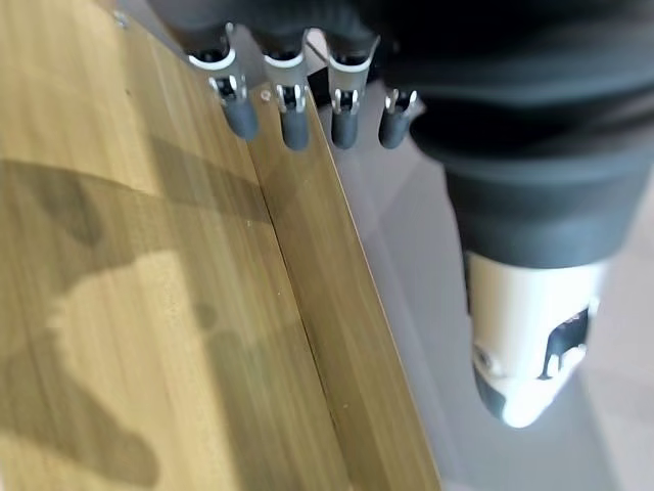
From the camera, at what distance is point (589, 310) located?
0.076 m

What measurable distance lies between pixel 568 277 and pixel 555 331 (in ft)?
0.056

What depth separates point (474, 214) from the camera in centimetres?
6.8

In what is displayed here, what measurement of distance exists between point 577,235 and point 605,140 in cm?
1.9

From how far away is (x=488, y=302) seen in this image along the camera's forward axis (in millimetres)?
80

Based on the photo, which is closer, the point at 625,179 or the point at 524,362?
the point at 625,179

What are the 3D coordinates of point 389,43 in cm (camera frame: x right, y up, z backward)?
(1.1, 4.2, -6.0)

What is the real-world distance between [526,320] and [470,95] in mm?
54

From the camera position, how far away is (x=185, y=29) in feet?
0.277

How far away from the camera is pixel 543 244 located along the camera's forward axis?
0.064m

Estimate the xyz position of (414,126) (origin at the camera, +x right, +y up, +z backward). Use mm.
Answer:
(18, 31, -71)

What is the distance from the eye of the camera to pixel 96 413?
0.141 m

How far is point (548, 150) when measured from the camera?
0.053 meters

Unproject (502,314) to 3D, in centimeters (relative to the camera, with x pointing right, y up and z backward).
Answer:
(4.2, -1.2, -7.9)

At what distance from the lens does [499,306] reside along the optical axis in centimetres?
7.9

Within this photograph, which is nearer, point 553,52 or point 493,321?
point 553,52

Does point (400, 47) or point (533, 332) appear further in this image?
point (533, 332)

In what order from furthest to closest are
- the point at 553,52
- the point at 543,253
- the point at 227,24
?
the point at 227,24, the point at 543,253, the point at 553,52

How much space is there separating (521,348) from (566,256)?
0.096 ft

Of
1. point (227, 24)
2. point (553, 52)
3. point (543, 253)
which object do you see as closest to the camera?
point (553, 52)

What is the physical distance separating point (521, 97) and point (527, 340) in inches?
2.28

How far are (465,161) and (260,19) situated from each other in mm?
58

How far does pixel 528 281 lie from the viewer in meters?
0.071
